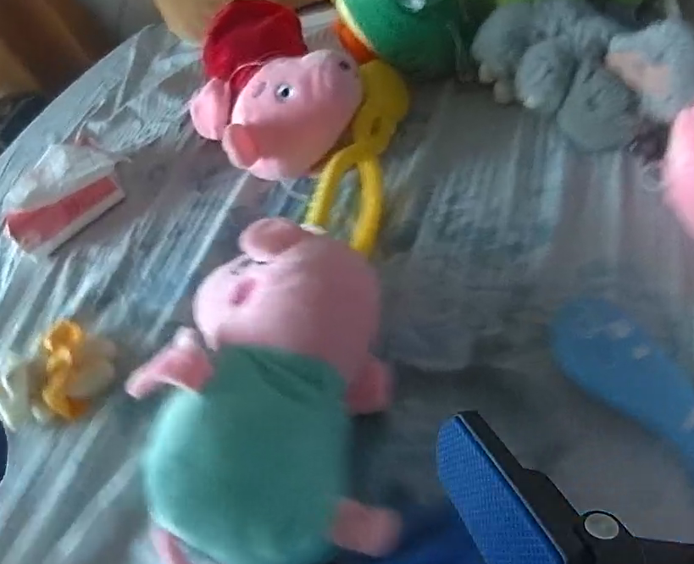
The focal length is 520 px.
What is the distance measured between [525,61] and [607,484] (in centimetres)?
27.2

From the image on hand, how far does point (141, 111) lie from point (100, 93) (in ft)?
0.502

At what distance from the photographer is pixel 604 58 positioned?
0.992 ft

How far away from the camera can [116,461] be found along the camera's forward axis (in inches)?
11.79

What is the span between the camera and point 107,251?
0.423m

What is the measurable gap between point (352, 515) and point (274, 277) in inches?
4.64

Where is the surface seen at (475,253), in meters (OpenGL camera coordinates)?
(0.081, 0.017, -0.320)

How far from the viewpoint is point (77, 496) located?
289mm

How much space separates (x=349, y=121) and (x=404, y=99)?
0.211 ft

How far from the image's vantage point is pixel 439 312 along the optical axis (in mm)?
305

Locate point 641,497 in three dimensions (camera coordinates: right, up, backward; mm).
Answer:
(149, -102, -210)

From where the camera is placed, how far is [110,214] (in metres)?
0.455

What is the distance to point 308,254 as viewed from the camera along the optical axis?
256 millimetres

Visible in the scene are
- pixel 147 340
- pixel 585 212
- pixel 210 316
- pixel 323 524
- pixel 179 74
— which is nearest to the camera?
pixel 323 524

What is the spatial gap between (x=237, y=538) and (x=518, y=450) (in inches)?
5.57

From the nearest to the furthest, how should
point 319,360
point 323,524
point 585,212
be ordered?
point 323,524 → point 319,360 → point 585,212

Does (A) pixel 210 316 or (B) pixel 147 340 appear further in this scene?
(B) pixel 147 340

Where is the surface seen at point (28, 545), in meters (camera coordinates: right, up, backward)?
(-0.204, -0.186, -0.273)

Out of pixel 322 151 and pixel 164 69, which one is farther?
pixel 164 69

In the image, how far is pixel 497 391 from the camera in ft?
0.876

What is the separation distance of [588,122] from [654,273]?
0.370ft

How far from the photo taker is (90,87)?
0.667m

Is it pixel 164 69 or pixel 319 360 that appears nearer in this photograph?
pixel 319 360
